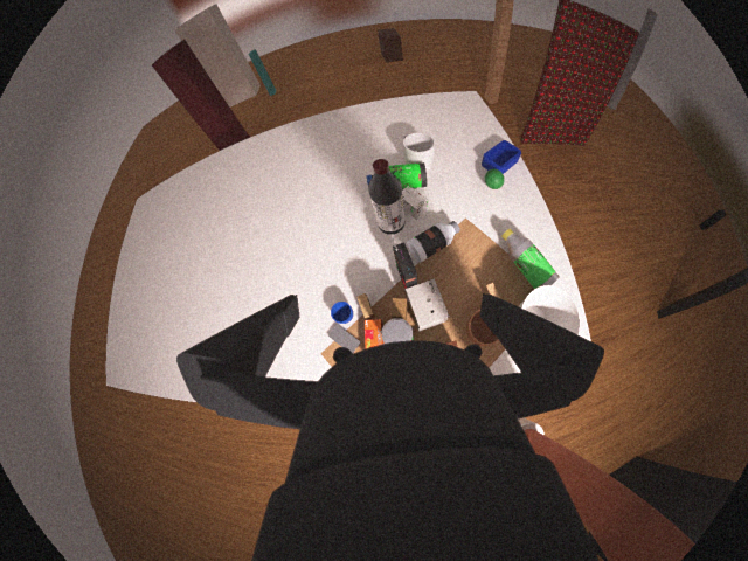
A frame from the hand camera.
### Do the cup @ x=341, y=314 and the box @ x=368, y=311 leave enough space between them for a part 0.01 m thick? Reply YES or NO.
YES.

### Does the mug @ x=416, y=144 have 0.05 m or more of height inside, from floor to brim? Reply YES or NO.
YES.

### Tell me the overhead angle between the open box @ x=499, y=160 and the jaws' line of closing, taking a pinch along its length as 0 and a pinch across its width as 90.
39 deg.

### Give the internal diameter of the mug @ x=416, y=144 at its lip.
0.08 m.

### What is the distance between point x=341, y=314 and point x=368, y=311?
0.08 m.

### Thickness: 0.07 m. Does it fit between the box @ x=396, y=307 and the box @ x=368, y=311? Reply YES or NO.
NO.

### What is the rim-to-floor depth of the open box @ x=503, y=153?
0.03 m.

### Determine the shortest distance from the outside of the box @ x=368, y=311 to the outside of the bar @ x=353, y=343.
0.05 m.

